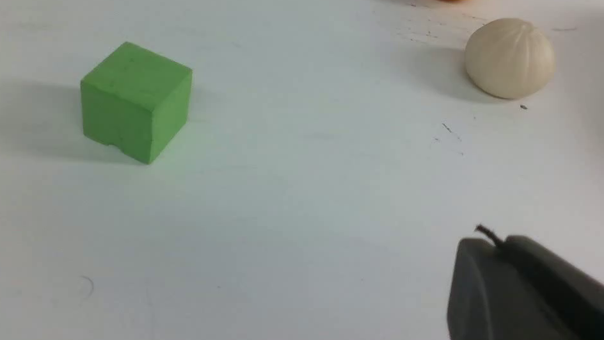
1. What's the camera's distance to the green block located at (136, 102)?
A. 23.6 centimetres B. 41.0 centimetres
A.
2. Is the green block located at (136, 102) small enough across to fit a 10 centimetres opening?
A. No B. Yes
B.
